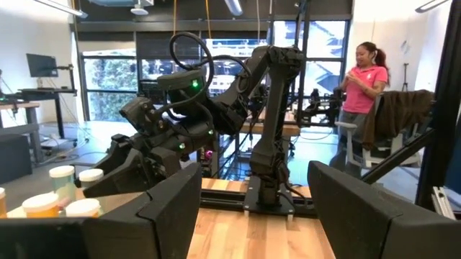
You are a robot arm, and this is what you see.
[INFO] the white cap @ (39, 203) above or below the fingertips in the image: below
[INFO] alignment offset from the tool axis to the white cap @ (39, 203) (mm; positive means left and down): 197, 86
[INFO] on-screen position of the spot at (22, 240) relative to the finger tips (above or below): below
